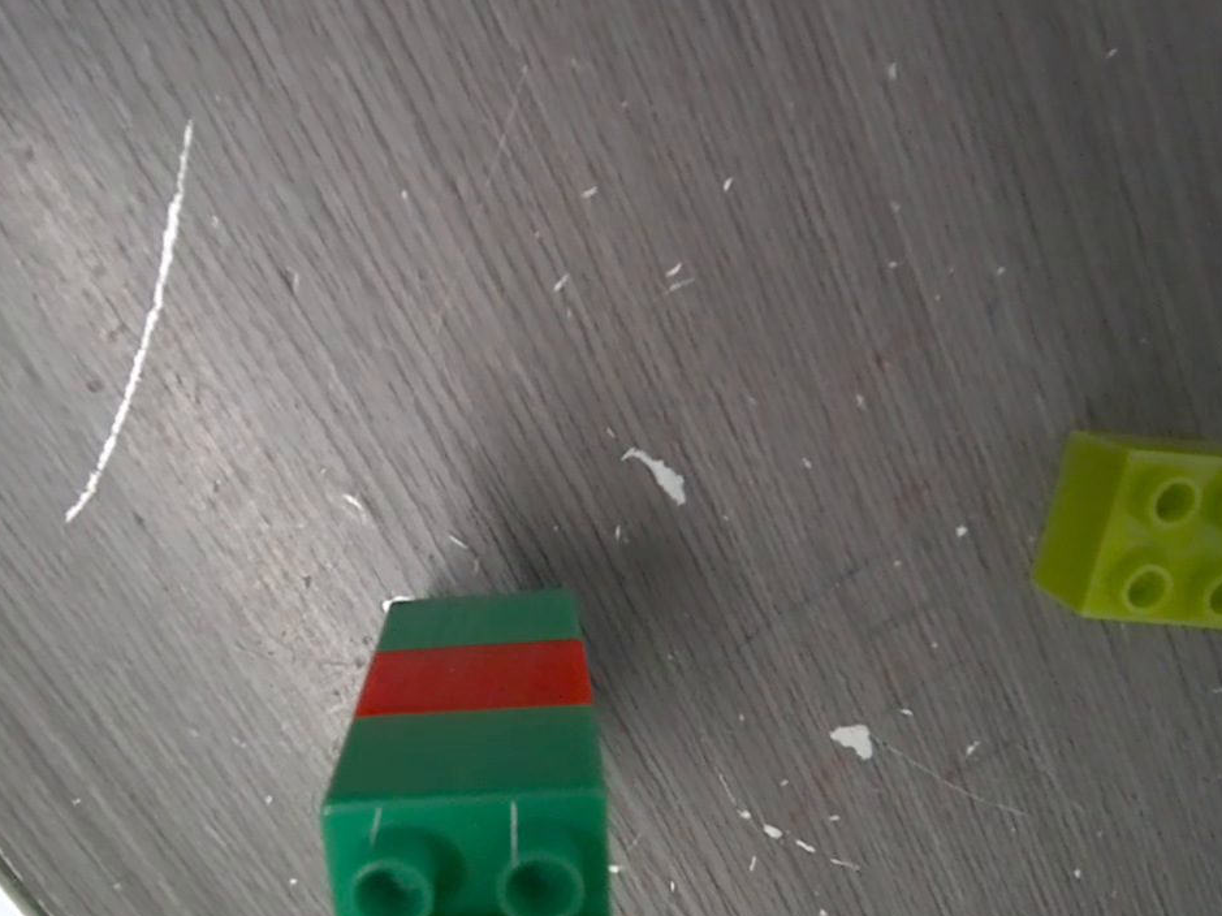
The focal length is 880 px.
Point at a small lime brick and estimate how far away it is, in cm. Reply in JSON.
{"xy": [1164, 511], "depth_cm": 16.2}
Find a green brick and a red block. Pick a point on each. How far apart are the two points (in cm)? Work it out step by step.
Green brick: pixel (461, 821), depth ≈ 9.5 cm
Red block: pixel (470, 674), depth ≈ 12.3 cm
Offset across the image ≈ 1.1 cm
Depth offset = 12.3 - 9.5 = 2.8 cm
Total distance = √(offset across the image² + depth offset²) = √(1.1² + 2.8²) = 3.0 cm
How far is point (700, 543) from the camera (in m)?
0.185
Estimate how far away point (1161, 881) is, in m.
0.210
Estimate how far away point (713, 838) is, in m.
0.206
